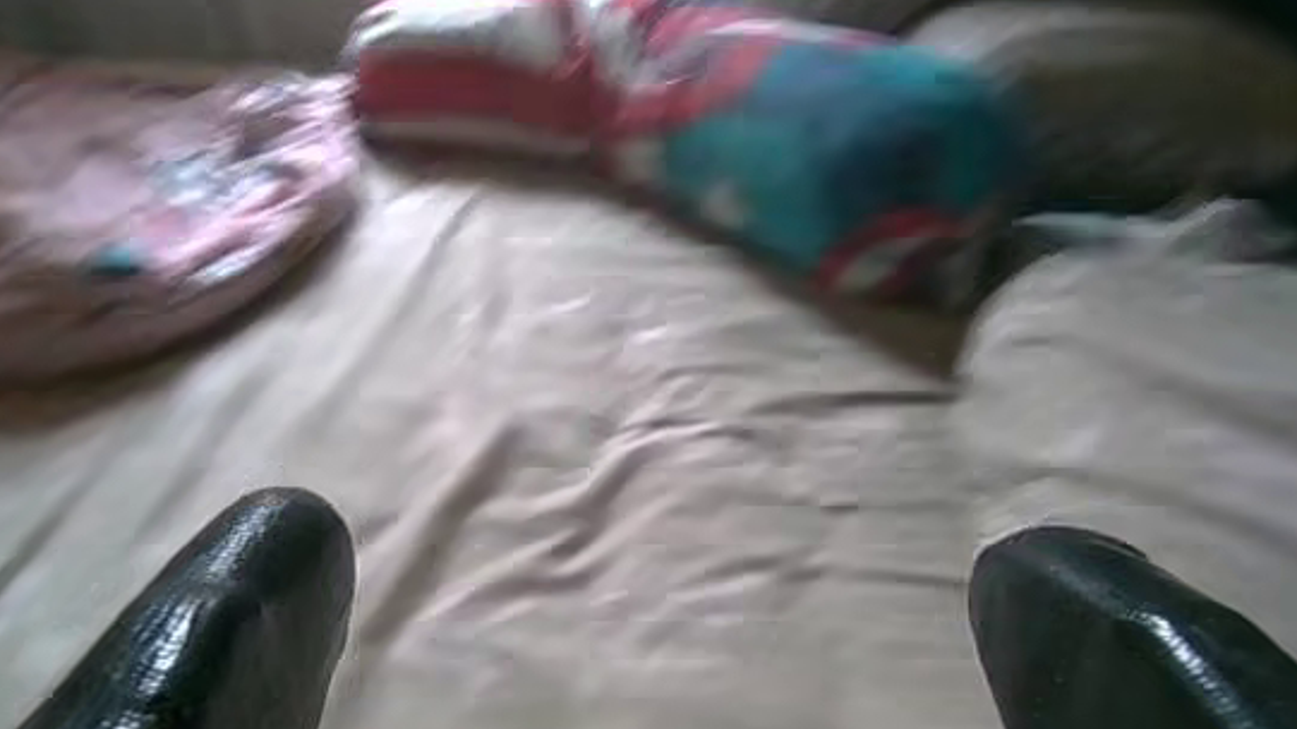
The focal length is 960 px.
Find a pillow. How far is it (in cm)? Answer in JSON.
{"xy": [1156, 99], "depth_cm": 87.3}
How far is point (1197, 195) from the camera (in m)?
0.904
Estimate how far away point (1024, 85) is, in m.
0.883
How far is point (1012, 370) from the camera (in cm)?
61.3
